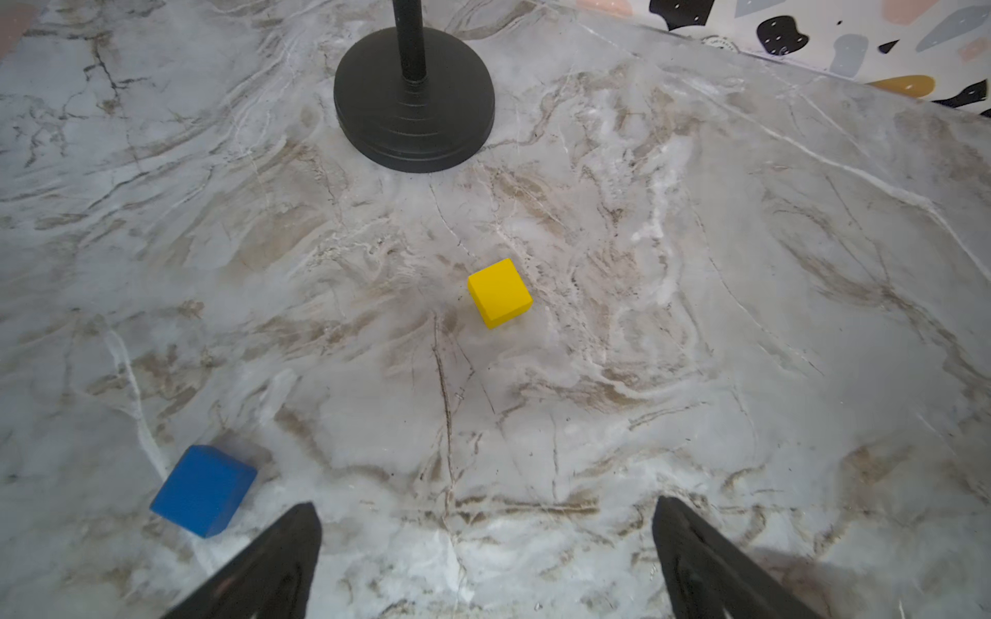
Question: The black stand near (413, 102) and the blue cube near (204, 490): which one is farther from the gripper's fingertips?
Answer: The black stand.

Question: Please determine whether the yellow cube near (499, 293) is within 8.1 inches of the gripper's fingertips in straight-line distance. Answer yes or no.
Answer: Yes.

